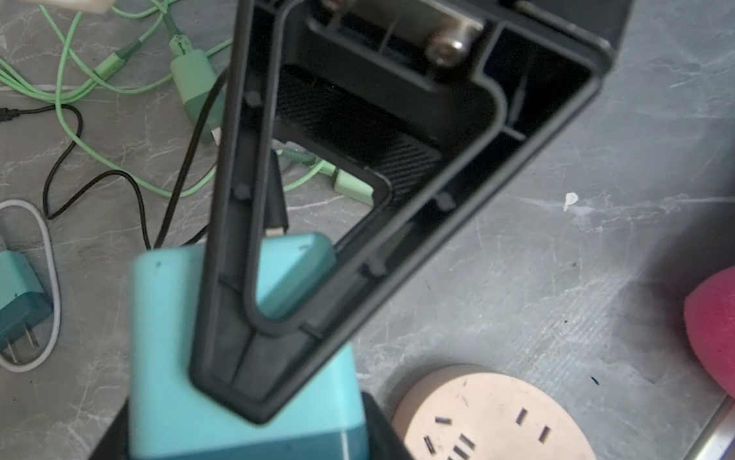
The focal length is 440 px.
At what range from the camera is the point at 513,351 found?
305 mm

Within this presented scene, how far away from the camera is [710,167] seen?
0.348 metres

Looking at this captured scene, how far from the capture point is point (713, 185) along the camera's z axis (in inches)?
13.63

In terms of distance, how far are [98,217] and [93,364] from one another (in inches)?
3.51

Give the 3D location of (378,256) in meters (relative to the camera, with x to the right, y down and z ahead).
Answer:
(0.001, 0.004, 0.077)

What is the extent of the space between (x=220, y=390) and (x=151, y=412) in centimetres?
1.3

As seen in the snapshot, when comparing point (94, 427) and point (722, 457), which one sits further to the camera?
point (722, 457)

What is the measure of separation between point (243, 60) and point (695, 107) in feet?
1.223

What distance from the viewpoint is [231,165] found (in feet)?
0.232

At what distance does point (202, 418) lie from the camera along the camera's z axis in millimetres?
71

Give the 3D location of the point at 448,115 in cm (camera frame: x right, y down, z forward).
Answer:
(1.3, -1.9, 8.1)

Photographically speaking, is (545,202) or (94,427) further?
(545,202)

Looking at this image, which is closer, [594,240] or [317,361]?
[317,361]

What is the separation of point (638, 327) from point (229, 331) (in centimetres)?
30.8

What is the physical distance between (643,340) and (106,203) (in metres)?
0.346

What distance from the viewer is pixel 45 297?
24.8 cm

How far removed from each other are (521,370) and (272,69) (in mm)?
273

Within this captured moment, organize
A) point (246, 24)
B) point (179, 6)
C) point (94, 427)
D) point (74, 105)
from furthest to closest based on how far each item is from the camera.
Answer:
1. point (179, 6)
2. point (74, 105)
3. point (94, 427)
4. point (246, 24)

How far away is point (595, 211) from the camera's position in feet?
1.081

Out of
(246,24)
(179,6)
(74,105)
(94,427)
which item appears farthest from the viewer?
(179,6)

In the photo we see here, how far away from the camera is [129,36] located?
0.290m

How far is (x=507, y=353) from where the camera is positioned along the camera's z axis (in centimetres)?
30.4

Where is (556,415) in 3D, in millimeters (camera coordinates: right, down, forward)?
(91, 87, 274)
